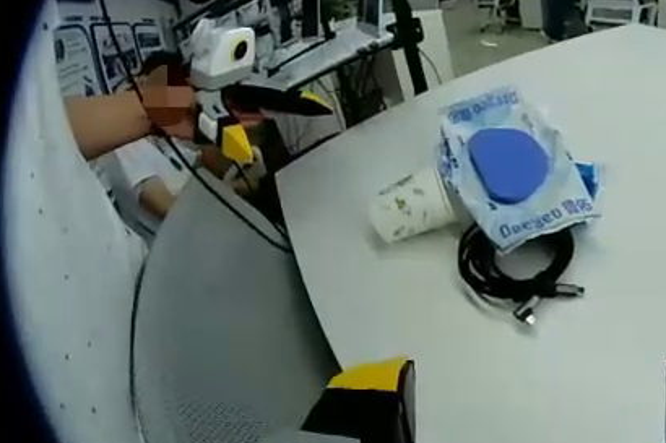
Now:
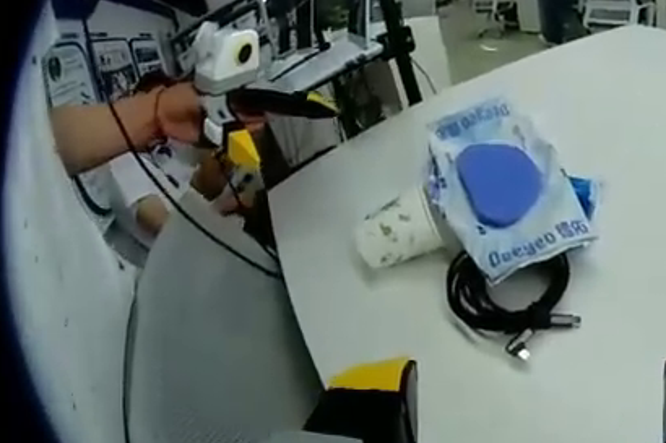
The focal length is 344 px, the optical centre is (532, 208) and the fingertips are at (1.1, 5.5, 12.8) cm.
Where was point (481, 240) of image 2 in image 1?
[492, 215]
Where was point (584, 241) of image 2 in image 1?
[588, 217]
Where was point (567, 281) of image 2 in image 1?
[572, 254]
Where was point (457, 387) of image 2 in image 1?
[464, 352]
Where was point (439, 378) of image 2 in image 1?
[447, 345]
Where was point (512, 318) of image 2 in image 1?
[520, 286]
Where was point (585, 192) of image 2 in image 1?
[589, 174]
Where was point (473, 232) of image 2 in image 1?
[484, 208]
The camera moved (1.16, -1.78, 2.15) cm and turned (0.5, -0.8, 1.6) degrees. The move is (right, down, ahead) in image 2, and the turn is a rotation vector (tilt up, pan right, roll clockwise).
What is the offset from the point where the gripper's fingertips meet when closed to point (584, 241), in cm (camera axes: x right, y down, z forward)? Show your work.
Match in image 1: (588, 217)
Lens distortion: small
With the camera's turn undone = (588, 217) rotated by (-0.5, 0.8, -1.6) degrees = (593, 218)
Disparity in y = 218 - 241 = -23 px
Pixels from centre = 218 - 208 = 10 px
Depth = (focal length × move down - pixels from centre × move ahead) / disparity = (344 × (-1.78) - 10 × 2.15) / (-23) = (-612.32 - 21.5) / (-23) = -633.82 / (-23) = 27.6 cm
Right of the camera = (x - centre x) × depth / focal length = (584 - 532) × 27.6 / 344 = 4.2 cm
Down from the camera = (y - centre y) × depth / focal length = (241 - 208) × 27.6 / 344 = 2.6 cm
From the fingertips = (right, down, depth) - fingertips = (4.2, 2.6, 27.6) - (1.1, 5.5, 12.8) = (3.1, -2.9, 14.8) cm
Between the fingers? no
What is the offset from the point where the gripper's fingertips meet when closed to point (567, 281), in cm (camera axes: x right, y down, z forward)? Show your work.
Match in image 1: (572, 254)
Lens distortion: small
With the camera's turn undone = (572, 254) rotated by (-0.5, 0.8, -1.6) degrees = (578, 256)
Disparity in y = 256 - 281 = -25 px
Pixels from centre = 256 - 208 = 48 px
Depth = (focal length × move down - pixels from centre × move ahead) / disparity = (344 × (-1.78) - 48 × 2.15) / (-25) = (-612.32 - 103.2) / (-25) = -715.52 / (-25) = 28.6 cm
Right of the camera ≈ 3.0 cm
Down from the camera ≈ 6.2 cm
From the fingertips = (right, down, depth) - fingertips = (3.0, 6.2, 28.6) - (1.1, 5.5, 12.8) = (1.9, 0.7, 15.8) cm
Between the fingers? no
